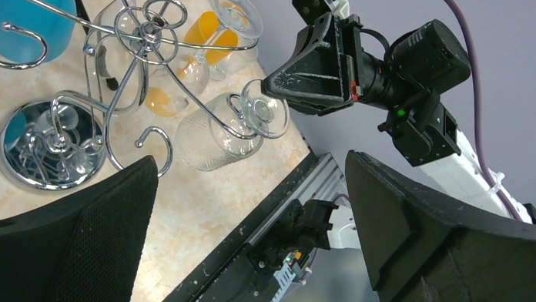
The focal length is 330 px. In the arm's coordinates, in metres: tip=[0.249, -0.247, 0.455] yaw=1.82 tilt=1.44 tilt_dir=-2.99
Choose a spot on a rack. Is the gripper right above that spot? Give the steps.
Rack: at (147, 38)
Going straight down, the gripper lands at: (51, 261)
Gap right in the image: about -0.029 m, ignoring height (the point only appears right of the landing spot because of the viewpoint)
Gap up in the image: about 0.140 m
Image right, in the arm's axes = (cos(yaw), sin(yaw)) = (cos(1.82), sin(1.82)) = (-0.247, 0.969)
Image up, in the arm's axes = (-sin(yaw), cos(yaw)) = (-0.969, -0.247)
Move = gap right * image right + gap up * image up = -0.029 * (-0.247, 0.969) + 0.140 * (-0.969, -0.247) = (-0.128, -0.063) m
New position = tip + move = (0.249, -0.247) + (-0.128, -0.063) = (0.121, -0.310) m
Length of the move = sqrt((-0.128)^2 + (-0.063)^2) = 0.143 m
Lined up (within 0.02 m)? 0.143 >= 0.02, so no
